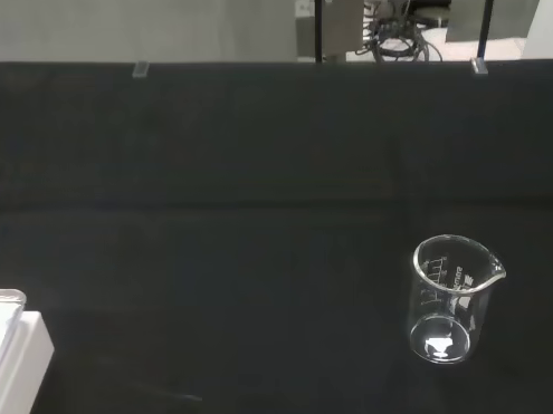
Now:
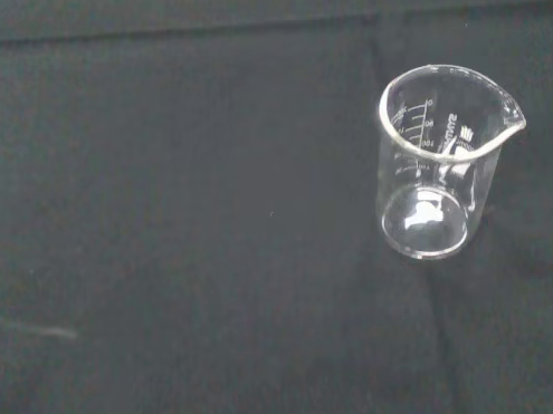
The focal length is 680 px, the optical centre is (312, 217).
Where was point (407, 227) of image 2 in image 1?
[427, 341]
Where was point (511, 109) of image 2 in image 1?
[496, 265]
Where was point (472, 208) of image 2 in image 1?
[471, 329]
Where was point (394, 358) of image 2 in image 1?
out of view
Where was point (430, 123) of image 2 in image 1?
[444, 272]
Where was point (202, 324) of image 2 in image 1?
[286, 397]
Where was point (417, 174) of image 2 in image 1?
[435, 305]
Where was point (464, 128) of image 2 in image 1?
[467, 276]
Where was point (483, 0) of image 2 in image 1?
[480, 191]
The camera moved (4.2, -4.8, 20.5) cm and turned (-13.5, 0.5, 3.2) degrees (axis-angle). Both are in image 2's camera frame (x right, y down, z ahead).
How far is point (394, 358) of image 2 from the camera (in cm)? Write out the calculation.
In image 1: out of view, so can't triangulate
Depth by eye ≈ 38.2 cm
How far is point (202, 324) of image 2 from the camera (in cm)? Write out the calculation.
In image 1: (286, 397)
Lens distortion: small
With the camera's turn undone = (286, 397) rotated by (13.5, -0.5, -3.2) degrees = (286, 234)
Shift in y = 234 − 324 = -90 px
Pixels from centre = 234 − 217 = 17 px
Depth = (focal length × move down − pixels from centre × move ahead) / shift = (680 × (-4.8) − 17 × 20.5) / (-90) = (-3264 − 348.5) / (-90) = -3612.5 / (-90) = 40.1 cm
